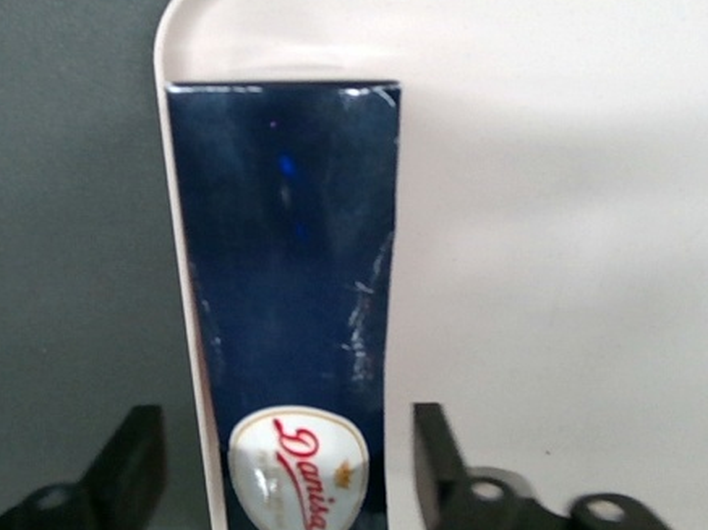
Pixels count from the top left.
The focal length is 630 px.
How far ahead of the fingertips is the tray at (613,227), measured along the gripper's pointing direction (centimeters)? Answer in a sentence.
=> Moving straight along its axis, the tool tip reaches the level of the tray at (613,227) after 6.5 centimeters.
Does the hand's line of travel pass the tray at (613,227) at a distance of 5 centimeters or less? (Y/N)
=> N
Before grasping the cookie box at (284,355), what lateral and vertical alignment move is needed (centimeters)? Answer in a sentence.
=> The lateral and vertical move bringing the gripper in line with the cookie box at (284,355) is 0.1 centimeters right and 1.8 centimeters up.
